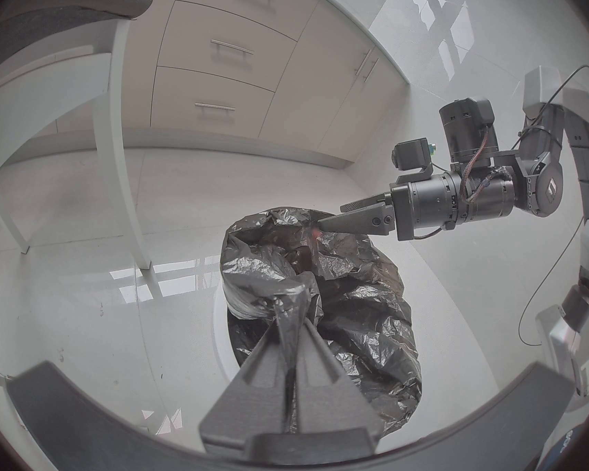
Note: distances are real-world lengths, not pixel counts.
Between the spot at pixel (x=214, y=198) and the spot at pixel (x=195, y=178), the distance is 5.0 inches.
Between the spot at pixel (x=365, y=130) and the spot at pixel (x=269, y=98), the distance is 27.8 inches.
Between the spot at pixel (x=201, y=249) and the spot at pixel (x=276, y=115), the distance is 25.5 inches.
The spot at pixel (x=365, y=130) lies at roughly 39.3 inches from the camera.
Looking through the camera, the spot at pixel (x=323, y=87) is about 25.6 inches away.
